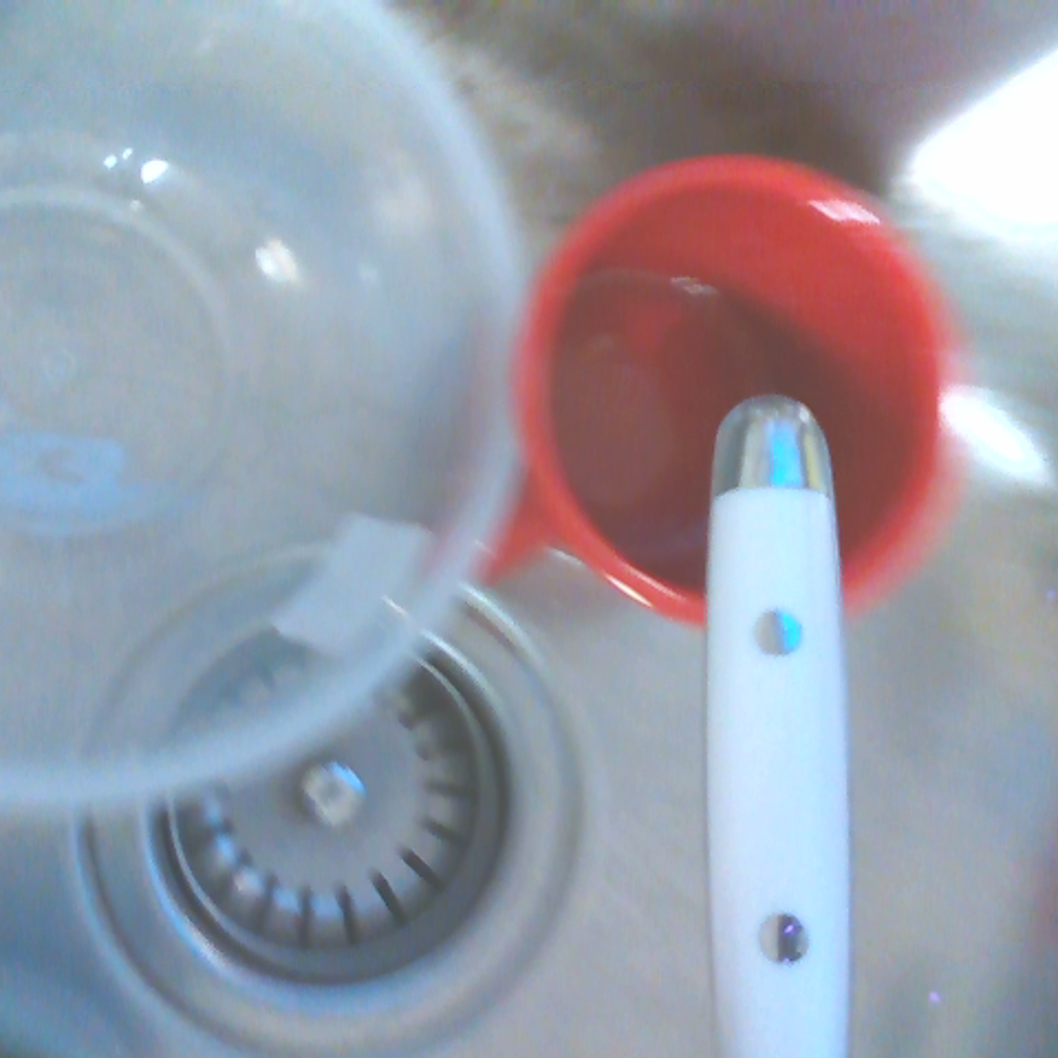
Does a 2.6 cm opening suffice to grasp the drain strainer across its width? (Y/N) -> N
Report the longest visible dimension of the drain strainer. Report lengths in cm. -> 8 cm
